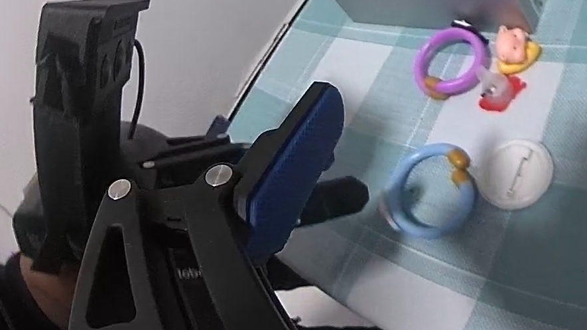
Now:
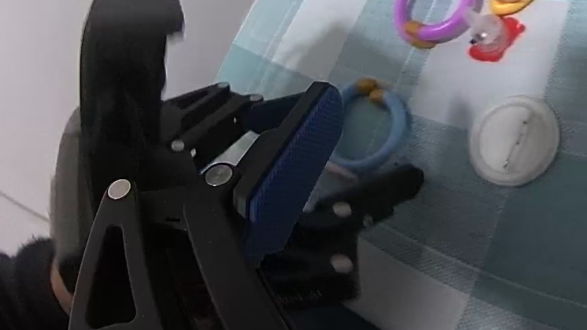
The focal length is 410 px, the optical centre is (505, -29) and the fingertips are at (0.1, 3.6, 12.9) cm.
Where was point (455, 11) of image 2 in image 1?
[468, 70]
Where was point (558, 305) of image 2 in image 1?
[552, 305]
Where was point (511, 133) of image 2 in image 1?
[514, 167]
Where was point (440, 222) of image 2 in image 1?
[450, 240]
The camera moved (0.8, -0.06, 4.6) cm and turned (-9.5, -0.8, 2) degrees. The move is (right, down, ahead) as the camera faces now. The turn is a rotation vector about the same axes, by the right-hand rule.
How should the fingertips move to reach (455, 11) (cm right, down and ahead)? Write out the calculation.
In image 1: (468, 70)
Lens distortion: small
With the camera's turn undone = (468, 70) rotated by (9.5, 0.8, -2) degrees = (477, 1)
Disparity in x = 477 - 455 = 22 px
Pixels from centre = 477 - 505 = -28 px
Depth = (focal length · move right - pixels from centre · move ahead) / disparity = (410 · 0.8 - (-28) · 4.6) / 22 = (328 - (-128.8)) / 22 = 456.8 / 22 = 20.8 cm
Right of the camera = (x - centre x) · depth / focal length = (455 - 505) · 20.8 / 410 = -2.5 cm
Down from the camera = (y - centre y) · depth / focal length = (11 - (-29)) · 20.8 / 410 = 2.0 cm
Offset = (right, down, depth) - fingertips = (-2.5, 2.0, 20.8) - (0.1, 3.6, 12.9) = (-2.6, -1.6, 7.9) cm
Is that point where the fingertips would close? no
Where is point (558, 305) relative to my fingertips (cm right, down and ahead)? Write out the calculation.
In image 1: (552, 305)
Lens distortion: too large to triangulate
Depth ≈ 11.6 cm
Right of the camera ≈ 2.0 cm
Down from the camera ≈ 12.6 cm
Offset = (right, down, depth) - fingertips = (2.0, 12.6, 11.6) - (0.1, 3.6, 12.9) = (1.9, 9.0, -1.3) cm
Is that point where the fingertips would close? no
